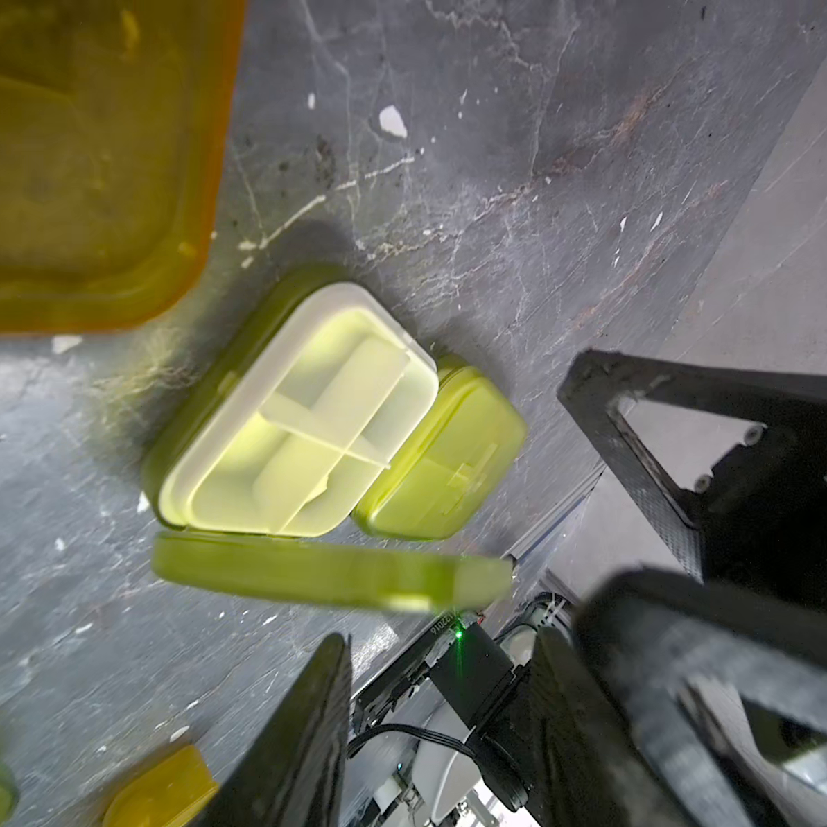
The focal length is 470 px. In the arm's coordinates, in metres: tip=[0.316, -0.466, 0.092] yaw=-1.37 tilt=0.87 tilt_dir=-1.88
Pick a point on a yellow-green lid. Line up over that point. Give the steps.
Yellow-green lid: at (459, 452)
Spot straight below the gripper: (290, 489)
Error right in the picture ≈ 0.062 m
Error up in the picture ≈ -0.044 m (as if seen from straight overhead; perspective puts the point's pixel above the landing spot)
Picture right, in the arm's axes = (cos(yaw), sin(yaw)) = (cos(-1.37), sin(-1.37)) = (0.199, -0.980)
Picture up, in the arm's axes = (-sin(yaw), cos(yaw)) = (0.980, 0.199)
Move = error right × picture right + error up × picture up = 0.062 × (0.199, -0.980) + (-0.044) × (0.980, 0.199) = (-0.031, -0.070) m
Target = tip + move = (0.316, -0.466) + (-0.031, -0.070) = (0.285, -0.536) m
Distance to move = √((-0.031)² + (-0.070)²) = 0.077 m
Lined up already (within 0.02 m)? 0.077 ≥ 0.02, so no
